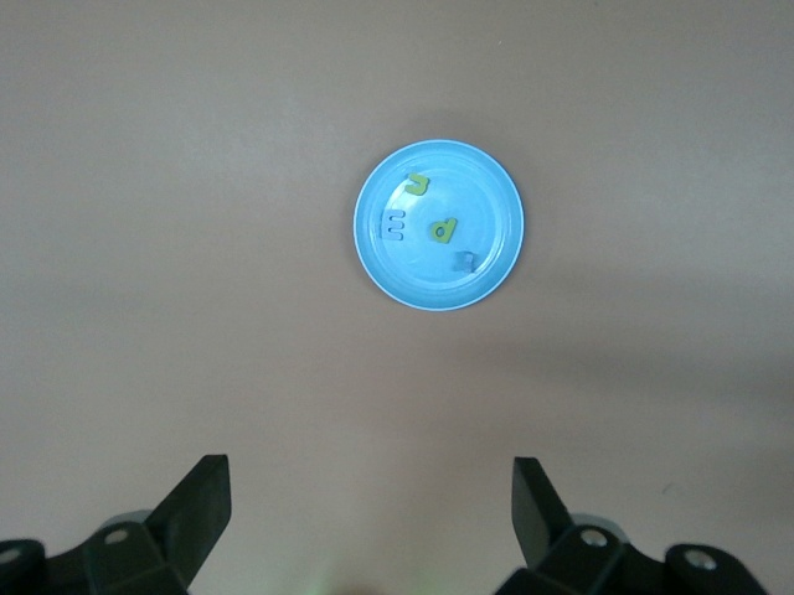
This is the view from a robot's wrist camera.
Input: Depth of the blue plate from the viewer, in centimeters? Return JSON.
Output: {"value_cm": 58.3}
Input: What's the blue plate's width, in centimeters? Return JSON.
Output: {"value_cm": 19.9}
